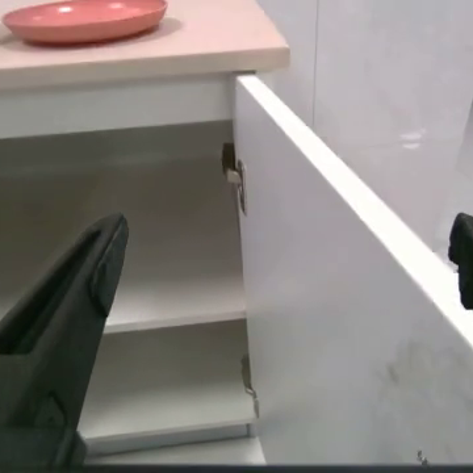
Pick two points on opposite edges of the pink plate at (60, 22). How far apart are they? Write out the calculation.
Actual size ~ 14.9 cm
Edges: (3, 22), (159, 22)
Apparent size = 159 - 3 = 156 px
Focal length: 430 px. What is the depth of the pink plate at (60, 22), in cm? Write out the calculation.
Distance from the camera = focal length * actual size / apparent size = 430 * 14.9 / 156 = 41.1 cm
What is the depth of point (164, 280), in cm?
64.9
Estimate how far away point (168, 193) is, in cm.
81.8
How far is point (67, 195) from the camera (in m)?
0.831
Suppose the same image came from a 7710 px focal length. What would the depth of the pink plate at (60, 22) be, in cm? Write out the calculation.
Distance from the camera = focal length * actual size / apparent size = 7710 * 14.9 / 156 = 736.4 cm
